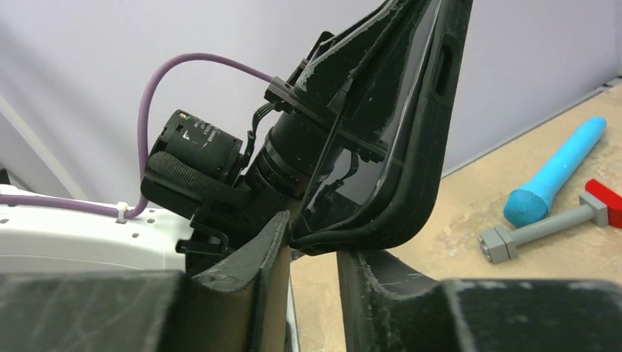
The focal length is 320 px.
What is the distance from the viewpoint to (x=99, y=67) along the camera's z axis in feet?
1.76

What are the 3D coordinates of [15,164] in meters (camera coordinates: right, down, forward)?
(-0.532, -0.028, 0.555)

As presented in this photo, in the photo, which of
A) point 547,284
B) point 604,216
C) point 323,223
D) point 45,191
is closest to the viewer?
point 547,284

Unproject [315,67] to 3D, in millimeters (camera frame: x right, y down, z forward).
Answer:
(-1, -57, 160)

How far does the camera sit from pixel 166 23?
1.660 ft

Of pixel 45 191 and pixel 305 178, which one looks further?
pixel 45 191

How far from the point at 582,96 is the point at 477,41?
0.25 meters

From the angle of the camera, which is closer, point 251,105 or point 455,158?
point 251,105

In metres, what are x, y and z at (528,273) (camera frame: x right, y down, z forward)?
(0.252, 0.110, 0.375)

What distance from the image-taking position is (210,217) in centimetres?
24.3

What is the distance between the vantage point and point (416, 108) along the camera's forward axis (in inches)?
3.34

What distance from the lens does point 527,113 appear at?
613 millimetres

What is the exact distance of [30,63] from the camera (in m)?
0.53

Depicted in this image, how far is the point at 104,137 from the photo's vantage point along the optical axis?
1.914 feet

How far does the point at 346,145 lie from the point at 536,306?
109 mm

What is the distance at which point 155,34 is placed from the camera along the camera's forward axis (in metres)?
0.51

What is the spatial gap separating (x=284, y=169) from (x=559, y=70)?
0.63 m

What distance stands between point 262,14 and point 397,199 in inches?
19.23

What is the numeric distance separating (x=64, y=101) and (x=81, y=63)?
79 mm

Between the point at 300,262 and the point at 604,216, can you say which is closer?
the point at 604,216

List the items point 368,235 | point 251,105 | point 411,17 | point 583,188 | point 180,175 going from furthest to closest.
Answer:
point 251,105, point 583,188, point 180,175, point 411,17, point 368,235

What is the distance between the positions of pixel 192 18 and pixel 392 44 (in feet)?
1.52

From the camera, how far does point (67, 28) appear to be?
0.51 metres
